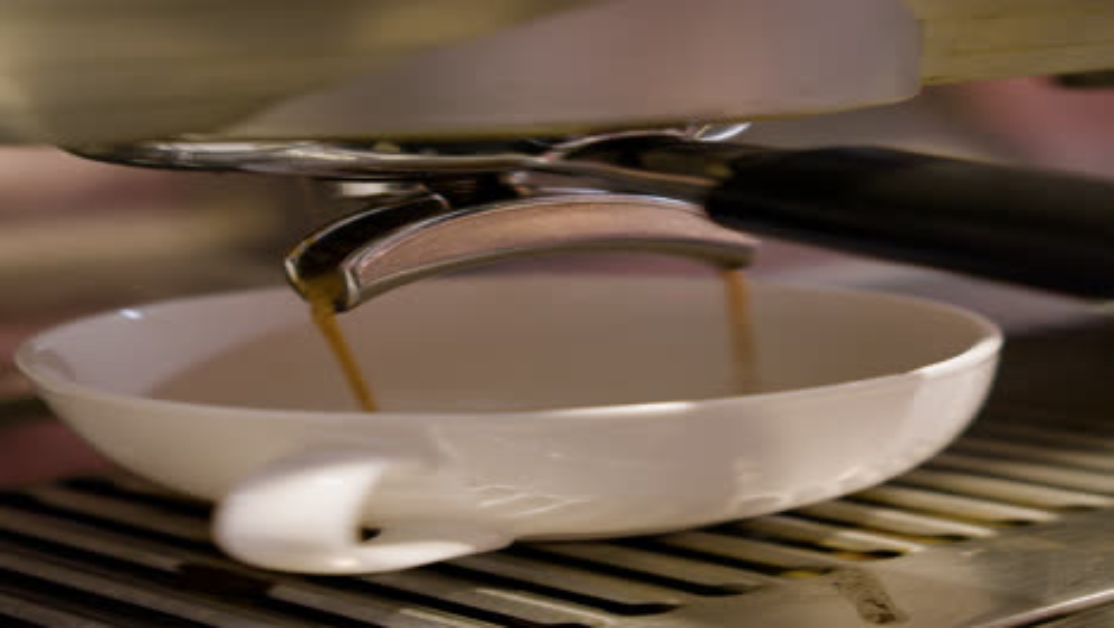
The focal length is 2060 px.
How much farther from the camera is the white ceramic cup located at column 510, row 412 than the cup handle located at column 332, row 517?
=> My estimate is 0.04 m.
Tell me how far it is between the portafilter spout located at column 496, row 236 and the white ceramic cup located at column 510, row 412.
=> It comes to 0.02 m.
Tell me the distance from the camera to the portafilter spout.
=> It's roughly 0.23 m from the lens.
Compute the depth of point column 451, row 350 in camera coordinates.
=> 0.28 m or so.
